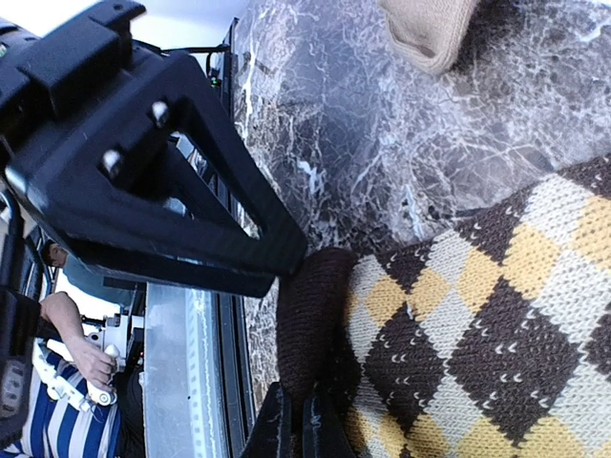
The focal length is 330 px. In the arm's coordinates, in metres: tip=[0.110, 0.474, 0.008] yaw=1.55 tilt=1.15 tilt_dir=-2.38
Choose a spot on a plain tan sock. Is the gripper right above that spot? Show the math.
Plain tan sock: pixel (427, 28)
Going straight down, the gripper lands at: (342, 388)
Error right in the picture: about 0.060 m
Error up in the picture: about 0.096 m
Picture right, in the arm's axes = (cos(yaw), sin(yaw)) = (cos(1.55), sin(1.55)) = (0.021, 1.000)
Picture up, in the arm's axes = (-sin(yaw), cos(yaw)) = (-1.000, 0.021)
Move = error right * picture right + error up * picture up = 0.060 * (0.021, 1.000) + 0.096 * (-1.000, 0.021) = (-0.095, 0.062) m
Target = tip + move = (0.110, 0.474) + (-0.095, 0.062) = (0.015, 0.536) m
Length of the move = sqrt((-0.095)^2 + 0.062^2) = 0.113 m
Lined up (within 0.02 m)? 0.113 >= 0.02, so no
